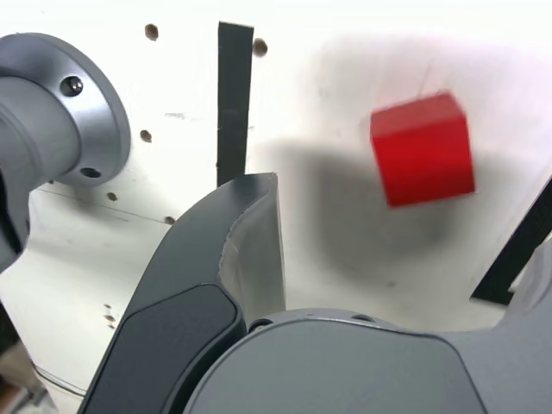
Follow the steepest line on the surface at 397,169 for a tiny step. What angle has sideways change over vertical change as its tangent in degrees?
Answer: Approximately 90°.
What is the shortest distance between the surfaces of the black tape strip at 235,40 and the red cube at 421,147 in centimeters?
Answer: Approximately 7.0 centimetres.
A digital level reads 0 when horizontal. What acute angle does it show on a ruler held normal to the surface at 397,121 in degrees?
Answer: Approximately 0°.
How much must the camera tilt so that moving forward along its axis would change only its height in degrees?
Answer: Approximately 36°.
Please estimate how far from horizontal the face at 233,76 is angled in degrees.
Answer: Approximately 0°.
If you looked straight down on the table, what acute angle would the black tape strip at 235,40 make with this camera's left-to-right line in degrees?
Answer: Approximately 84°.
